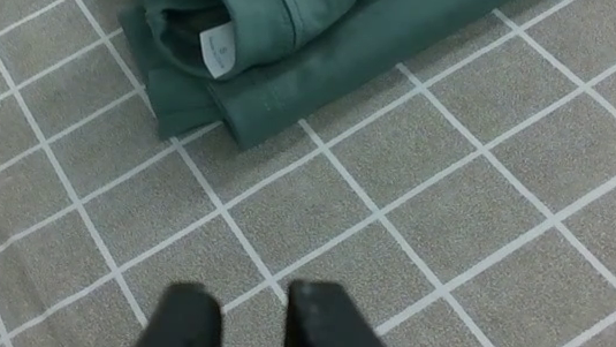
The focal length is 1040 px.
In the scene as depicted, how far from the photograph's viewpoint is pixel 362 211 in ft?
1.304

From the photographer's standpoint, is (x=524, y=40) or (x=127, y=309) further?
(x=524, y=40)

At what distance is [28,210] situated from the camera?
42.5cm

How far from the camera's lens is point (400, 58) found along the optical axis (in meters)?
0.432

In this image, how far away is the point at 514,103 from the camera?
0.415 m

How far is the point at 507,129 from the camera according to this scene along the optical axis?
40.8 cm

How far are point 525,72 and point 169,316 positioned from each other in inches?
13.31

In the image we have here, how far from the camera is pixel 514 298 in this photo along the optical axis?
367mm

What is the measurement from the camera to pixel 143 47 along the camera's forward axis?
44.4 cm

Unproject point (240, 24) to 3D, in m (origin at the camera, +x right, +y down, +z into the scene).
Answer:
(-0.026, -0.057, 0.398)

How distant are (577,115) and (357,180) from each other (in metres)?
0.087

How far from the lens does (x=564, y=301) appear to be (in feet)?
1.194

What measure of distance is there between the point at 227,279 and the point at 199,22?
0.106 meters

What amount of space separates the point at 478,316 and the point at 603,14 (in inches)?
5.77

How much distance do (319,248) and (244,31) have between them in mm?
88

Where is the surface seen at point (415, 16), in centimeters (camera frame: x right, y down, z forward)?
(4.4, -6.4, 42.6)

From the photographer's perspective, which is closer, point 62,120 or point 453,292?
point 453,292

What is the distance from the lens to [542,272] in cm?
37.1

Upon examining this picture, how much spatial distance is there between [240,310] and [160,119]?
0.302 feet

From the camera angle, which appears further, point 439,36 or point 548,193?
point 439,36

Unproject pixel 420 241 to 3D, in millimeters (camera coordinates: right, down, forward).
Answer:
(41, 25, 386)
